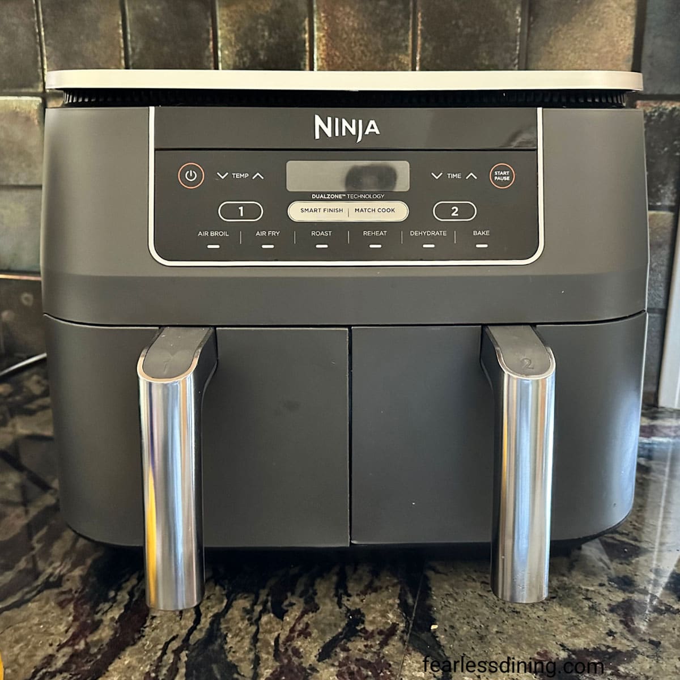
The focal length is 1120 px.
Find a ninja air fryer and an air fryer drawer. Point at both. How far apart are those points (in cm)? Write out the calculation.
Ninja air fryer: at (343, 311), depth ≈ 70.3 cm
Air fryer drawer: at (240, 435), depth ≈ 72.4 cm
Gap in the image plane ≈ 10.4 cm
Depth gap = 72.4 - 70.3 = 2.1 cm
Straight-line distance = √(gap in the image plane² + depth gap²) = √(10.4² + 2.1²) = 10.6 cm
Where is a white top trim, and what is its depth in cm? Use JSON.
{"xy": [351, 81], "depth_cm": 69.6}
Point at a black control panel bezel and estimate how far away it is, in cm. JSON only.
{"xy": [344, 234], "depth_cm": 70.0}
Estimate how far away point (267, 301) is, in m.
0.700
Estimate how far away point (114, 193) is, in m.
0.694
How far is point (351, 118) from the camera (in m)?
0.700
